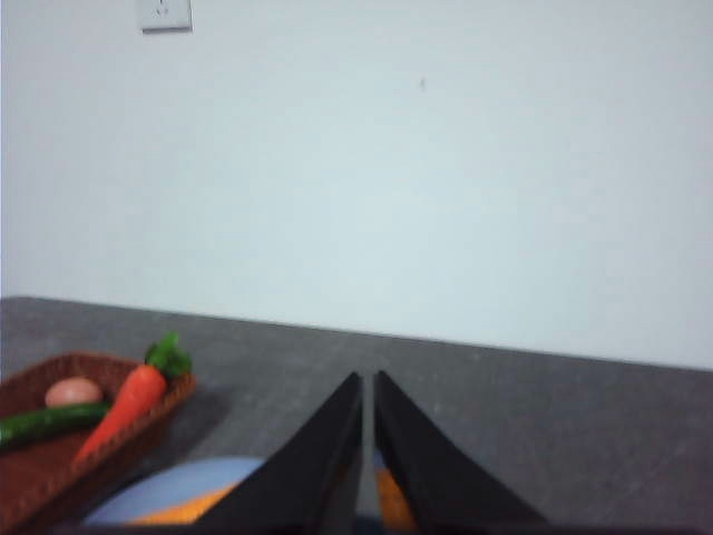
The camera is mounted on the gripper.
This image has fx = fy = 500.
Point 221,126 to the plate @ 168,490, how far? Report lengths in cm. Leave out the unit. 53.2
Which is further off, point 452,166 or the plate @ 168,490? point 452,166
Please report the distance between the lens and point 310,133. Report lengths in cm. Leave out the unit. 74.2
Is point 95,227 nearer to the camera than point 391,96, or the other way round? point 391,96
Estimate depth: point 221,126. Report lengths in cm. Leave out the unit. 76.7
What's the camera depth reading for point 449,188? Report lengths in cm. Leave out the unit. 72.2
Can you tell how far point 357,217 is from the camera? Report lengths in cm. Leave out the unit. 76.4
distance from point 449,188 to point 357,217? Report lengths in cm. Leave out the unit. 14.5
